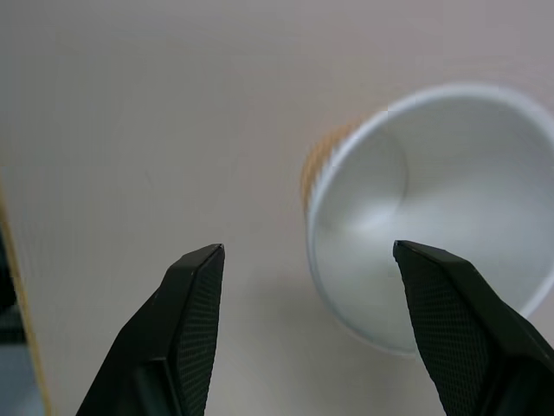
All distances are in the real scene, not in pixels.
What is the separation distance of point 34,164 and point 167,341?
0.146 meters

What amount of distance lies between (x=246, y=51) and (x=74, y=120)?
8.6 centimetres

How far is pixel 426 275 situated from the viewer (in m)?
0.084

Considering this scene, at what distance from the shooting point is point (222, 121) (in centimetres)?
16.3

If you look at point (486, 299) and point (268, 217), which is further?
point (268, 217)

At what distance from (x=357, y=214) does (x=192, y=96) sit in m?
0.097

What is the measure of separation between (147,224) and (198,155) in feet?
0.147

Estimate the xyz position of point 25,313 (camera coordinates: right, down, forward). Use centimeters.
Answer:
(-13.4, 5.6, 18.2)

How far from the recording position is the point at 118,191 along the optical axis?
168 millimetres

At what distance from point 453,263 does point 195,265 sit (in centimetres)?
5.9

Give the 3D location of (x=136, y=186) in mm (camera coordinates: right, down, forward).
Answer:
(-68, -11, 168)

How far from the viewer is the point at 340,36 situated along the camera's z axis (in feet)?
0.511

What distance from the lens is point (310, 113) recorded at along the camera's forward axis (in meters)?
0.164

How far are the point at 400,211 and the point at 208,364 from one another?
0.411ft

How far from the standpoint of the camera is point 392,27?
0.156 metres

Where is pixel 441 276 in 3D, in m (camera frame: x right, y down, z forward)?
(0.038, 0.015, 0.076)

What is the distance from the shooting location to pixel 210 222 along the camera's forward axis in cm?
17.6

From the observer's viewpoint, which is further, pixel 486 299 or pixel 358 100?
pixel 358 100

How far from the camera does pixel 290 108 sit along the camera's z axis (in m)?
0.163

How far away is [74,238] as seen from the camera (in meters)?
0.173

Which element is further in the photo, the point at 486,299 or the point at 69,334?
the point at 69,334
